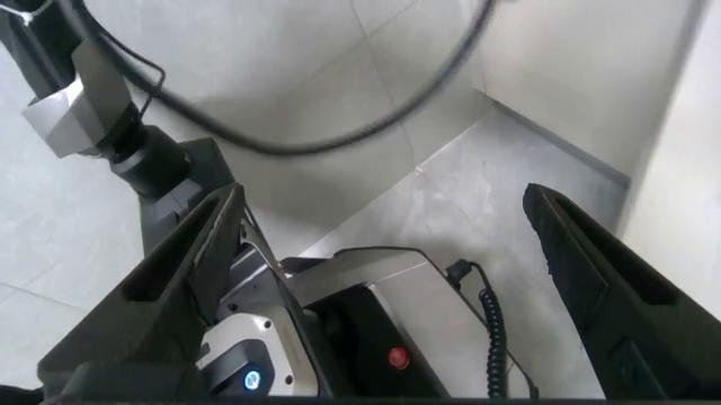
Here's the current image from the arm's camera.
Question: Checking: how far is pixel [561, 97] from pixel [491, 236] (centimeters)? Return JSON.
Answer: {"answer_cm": 31.8}

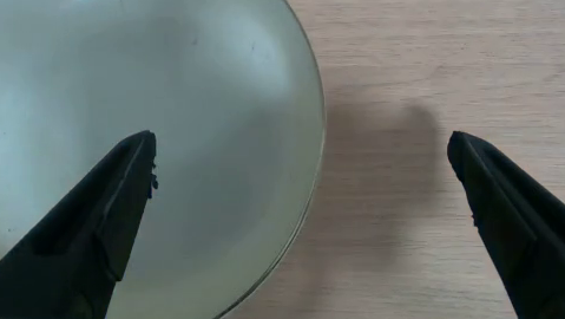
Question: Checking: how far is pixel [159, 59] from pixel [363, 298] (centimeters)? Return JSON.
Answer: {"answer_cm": 12.0}

